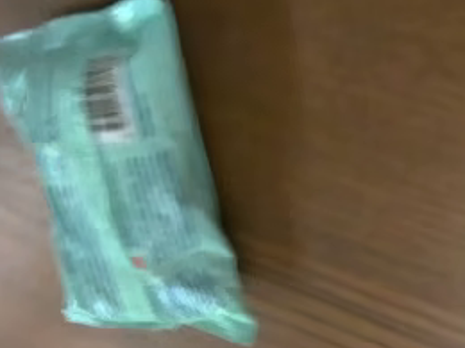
What would you say the width of the green packet is?
about 2.2 in

How far is the green packet from where the picture was taken?
about 6.8 in

length the green packet please
about 4.4 in

